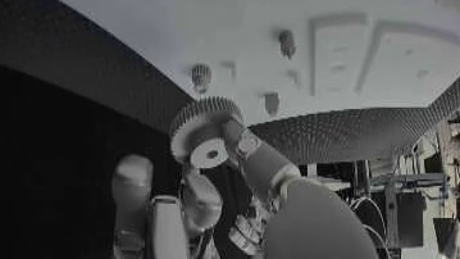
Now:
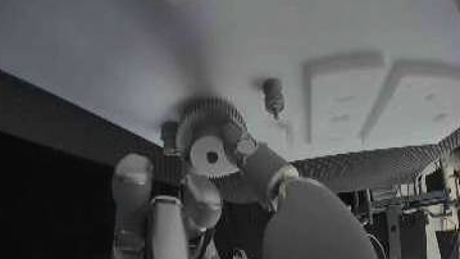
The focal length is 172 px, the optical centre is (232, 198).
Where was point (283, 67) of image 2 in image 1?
[292, 19]
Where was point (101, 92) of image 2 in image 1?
[148, 30]
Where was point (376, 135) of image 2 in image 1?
[370, 90]
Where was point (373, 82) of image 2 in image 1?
[362, 36]
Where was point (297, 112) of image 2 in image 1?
[305, 60]
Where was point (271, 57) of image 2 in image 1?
[286, 12]
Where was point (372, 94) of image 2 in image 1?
[362, 47]
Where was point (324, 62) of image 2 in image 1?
[325, 19]
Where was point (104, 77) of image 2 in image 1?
[155, 16]
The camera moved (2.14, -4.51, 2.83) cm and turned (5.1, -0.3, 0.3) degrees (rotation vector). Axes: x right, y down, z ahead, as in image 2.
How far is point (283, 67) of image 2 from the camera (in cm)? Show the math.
Same point in image 1: (292, 19)
Lens distortion: too large to triangulate
Depth by eye ≈ 9.2 cm
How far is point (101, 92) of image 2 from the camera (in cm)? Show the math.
Same point in image 1: (148, 30)
Lens distortion: too large to triangulate
Depth by eye ≈ 9.4 cm
